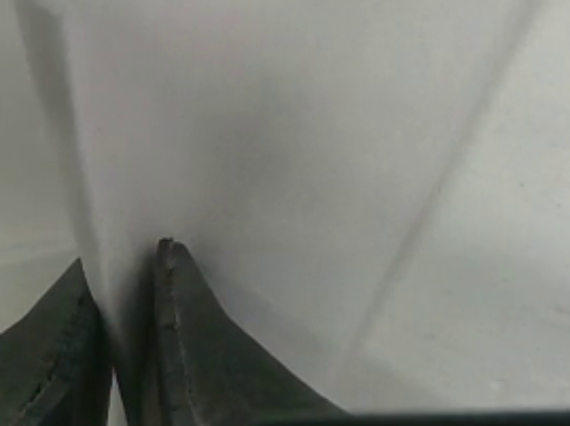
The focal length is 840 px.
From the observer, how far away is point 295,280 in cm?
16.1

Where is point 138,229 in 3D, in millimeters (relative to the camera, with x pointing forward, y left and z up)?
(166, 29, -3)

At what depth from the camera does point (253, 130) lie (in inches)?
6.25

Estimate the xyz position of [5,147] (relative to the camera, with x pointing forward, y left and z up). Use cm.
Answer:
(17.4, 6.0, 1.4)

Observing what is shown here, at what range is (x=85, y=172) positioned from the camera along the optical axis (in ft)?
0.554

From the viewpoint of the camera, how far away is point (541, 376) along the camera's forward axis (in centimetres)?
15.3

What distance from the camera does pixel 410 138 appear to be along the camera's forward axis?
0.510 ft

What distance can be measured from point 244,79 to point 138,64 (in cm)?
2.2

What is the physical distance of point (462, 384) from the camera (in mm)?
156

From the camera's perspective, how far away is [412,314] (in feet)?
0.517

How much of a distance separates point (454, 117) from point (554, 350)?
1.71 inches

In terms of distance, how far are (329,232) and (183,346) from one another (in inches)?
2.60

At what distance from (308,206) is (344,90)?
22mm

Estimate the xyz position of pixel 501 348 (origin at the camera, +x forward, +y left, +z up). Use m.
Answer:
(0.154, -0.037, -0.023)

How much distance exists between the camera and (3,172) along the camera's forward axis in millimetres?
174

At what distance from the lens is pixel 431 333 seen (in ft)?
0.514

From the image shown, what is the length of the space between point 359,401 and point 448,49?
0.217 feet

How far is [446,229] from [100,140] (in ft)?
0.226
